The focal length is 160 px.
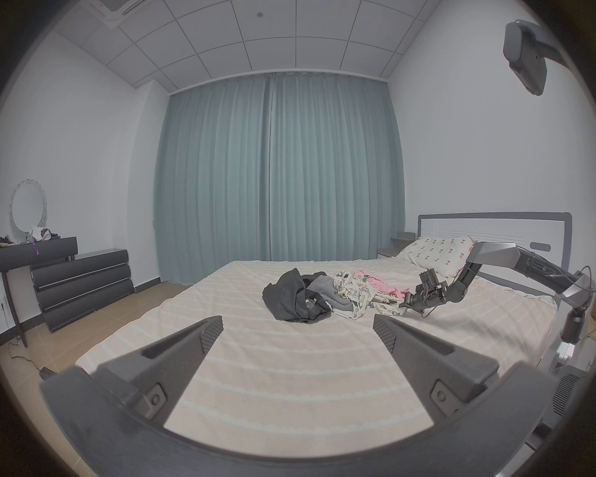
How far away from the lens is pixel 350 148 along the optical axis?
1.72 m

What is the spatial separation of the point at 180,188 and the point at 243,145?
974mm

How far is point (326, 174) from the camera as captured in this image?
175.1cm

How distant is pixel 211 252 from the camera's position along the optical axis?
1826 mm

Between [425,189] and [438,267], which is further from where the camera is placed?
[425,189]

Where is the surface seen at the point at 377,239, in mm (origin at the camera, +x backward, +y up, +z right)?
(-1876, -22, 997)

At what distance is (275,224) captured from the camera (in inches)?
70.52

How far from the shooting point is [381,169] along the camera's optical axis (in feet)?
5.76

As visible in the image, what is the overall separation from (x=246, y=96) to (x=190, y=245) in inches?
82.16

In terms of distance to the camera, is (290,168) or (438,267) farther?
(290,168)

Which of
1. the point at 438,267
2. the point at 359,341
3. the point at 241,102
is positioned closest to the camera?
the point at 359,341

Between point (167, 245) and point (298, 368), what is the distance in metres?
2.31

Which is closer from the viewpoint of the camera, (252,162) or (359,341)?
(359,341)

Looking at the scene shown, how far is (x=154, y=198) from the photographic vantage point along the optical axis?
1.74 m

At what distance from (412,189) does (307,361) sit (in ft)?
6.69

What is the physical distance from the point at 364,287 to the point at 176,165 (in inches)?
96.67

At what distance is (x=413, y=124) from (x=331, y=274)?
6.319 ft

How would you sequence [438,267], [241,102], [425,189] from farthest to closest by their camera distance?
[241,102]
[425,189]
[438,267]

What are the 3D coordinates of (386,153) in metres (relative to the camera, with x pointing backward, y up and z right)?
(-1.731, 1.072, 1.133)

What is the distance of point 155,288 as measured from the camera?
5.440 feet

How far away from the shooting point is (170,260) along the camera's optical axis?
1.83 m

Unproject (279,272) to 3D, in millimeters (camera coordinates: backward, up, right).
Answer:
(-1165, -255, -133)

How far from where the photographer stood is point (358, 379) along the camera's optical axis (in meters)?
0.28
